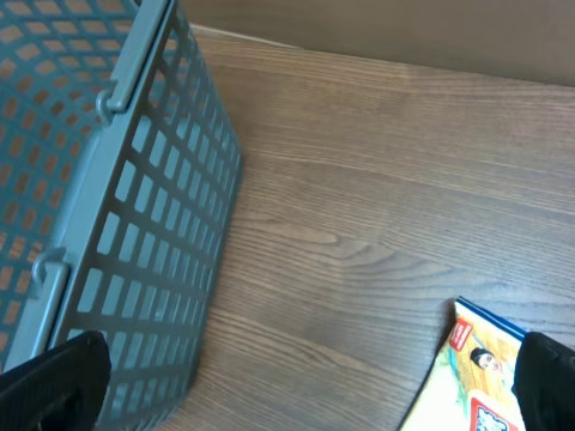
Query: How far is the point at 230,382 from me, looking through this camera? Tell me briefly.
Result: It's 430 millimeters away.
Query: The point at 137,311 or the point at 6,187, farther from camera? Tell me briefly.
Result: My answer is the point at 6,187.
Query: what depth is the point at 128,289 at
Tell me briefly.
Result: I'd estimate 277 millimeters.
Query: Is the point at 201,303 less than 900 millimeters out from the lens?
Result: yep
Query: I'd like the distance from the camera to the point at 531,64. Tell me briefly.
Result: Estimated at 449 millimeters.
